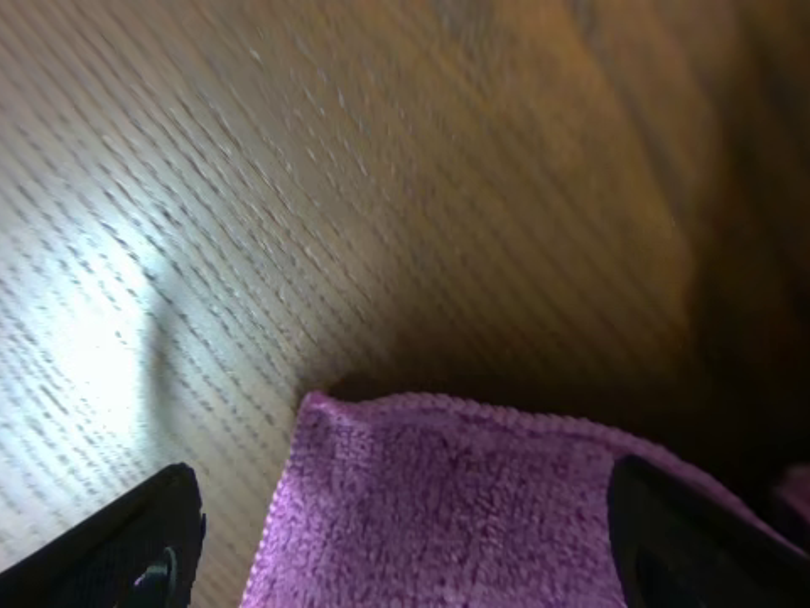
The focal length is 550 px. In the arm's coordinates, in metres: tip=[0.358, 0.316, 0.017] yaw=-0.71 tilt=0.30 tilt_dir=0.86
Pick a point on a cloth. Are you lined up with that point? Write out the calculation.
Cloth: pixel (441, 507)
Spot straight below the gripper: (392, 456)
Offset right in the image ≈ 0.010 m
Offset up in the image ≈ -0.010 m
Image right, in the arm's axes = (cos(yaw), sin(yaw)) = (cos(-0.71), sin(-0.71)) = (0.758, -0.652)
Image up, in the arm's axes = (-sin(yaw), cos(yaw)) = (0.652, 0.758)
Move = offset right · image right + offset up · image up = 0.010 · (0.758, -0.652) + (-0.010) · (0.652, 0.758) = (0.001, -0.014) m
New position = tip + move = (0.358, 0.316) + (0.001, -0.014) = (0.359, 0.302) m
Length of the move = √(0.001² + (-0.014)²) = 0.014 m
Lined up (within 0.02 m)? 0.014 < 0.02, so yes
